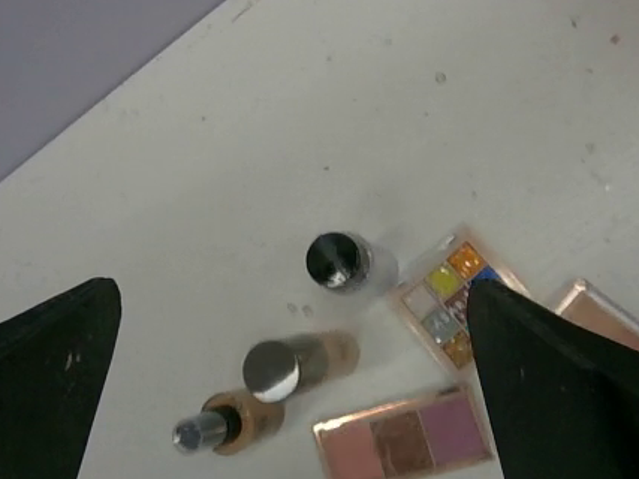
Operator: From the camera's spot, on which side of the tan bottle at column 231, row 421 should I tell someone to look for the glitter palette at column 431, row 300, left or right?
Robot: Right
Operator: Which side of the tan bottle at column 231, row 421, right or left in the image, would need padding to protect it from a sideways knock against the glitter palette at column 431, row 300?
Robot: Right
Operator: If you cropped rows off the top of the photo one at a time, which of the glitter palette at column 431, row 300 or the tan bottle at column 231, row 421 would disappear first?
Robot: The glitter palette
